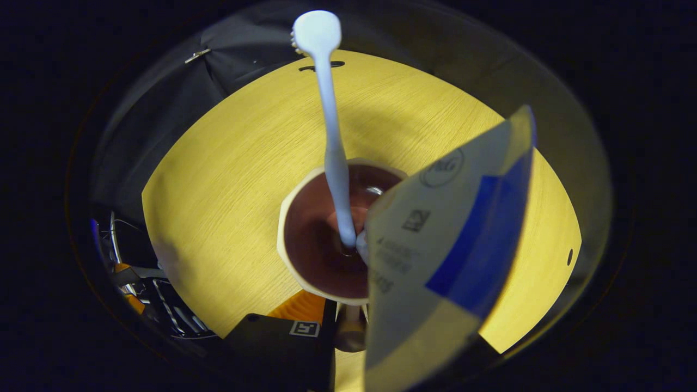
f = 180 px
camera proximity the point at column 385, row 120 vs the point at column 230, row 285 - The point at column 230, row 285
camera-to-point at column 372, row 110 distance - 0.227 meters
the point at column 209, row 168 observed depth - 0.211 meters
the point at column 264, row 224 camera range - 0.177 meters
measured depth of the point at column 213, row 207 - 0.188 meters
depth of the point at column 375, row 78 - 0.263 meters
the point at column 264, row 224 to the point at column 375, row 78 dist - 0.351 meters
